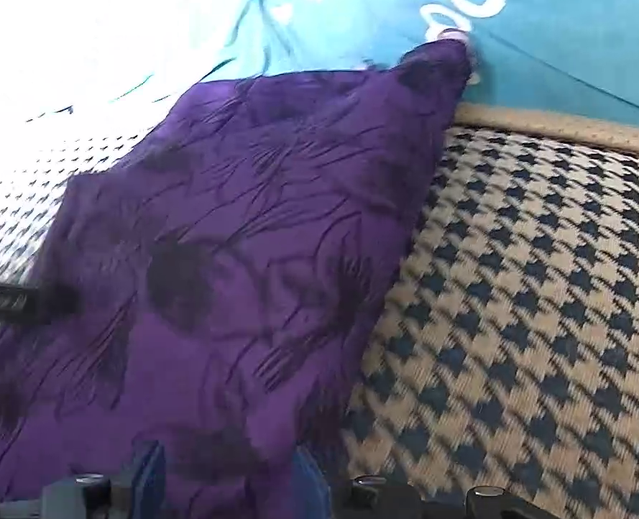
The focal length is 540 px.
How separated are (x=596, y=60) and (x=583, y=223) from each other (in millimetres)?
162

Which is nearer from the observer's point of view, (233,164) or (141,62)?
(233,164)

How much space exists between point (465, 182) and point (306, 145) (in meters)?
0.105

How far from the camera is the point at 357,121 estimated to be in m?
0.298

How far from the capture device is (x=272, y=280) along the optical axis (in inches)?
8.75

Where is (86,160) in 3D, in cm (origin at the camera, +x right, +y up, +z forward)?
(-22.8, 10.4, 49.4)

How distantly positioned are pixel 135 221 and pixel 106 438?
12.6 centimetres

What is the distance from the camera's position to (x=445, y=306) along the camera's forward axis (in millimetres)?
254

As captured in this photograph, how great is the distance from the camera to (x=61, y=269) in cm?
27.6

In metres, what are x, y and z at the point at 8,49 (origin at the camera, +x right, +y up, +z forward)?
(-0.437, 0.327, 0.651)

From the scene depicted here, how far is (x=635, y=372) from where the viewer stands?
203mm

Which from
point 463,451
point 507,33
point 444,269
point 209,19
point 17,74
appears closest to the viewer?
point 463,451

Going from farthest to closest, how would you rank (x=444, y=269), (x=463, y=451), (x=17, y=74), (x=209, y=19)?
(x=17, y=74), (x=209, y=19), (x=444, y=269), (x=463, y=451)

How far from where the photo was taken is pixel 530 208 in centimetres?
29.8

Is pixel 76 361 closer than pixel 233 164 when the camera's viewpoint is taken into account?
Yes

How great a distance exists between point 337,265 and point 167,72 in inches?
16.26

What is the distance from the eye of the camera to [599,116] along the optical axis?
1.190 ft

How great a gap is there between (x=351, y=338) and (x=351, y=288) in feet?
0.076

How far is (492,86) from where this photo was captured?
1.308 feet

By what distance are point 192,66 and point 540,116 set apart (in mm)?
343

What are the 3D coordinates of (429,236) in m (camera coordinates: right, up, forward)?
(0.062, 0.013, 0.295)

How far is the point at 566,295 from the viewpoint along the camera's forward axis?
0.801 feet

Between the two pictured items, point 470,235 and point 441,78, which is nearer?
point 470,235
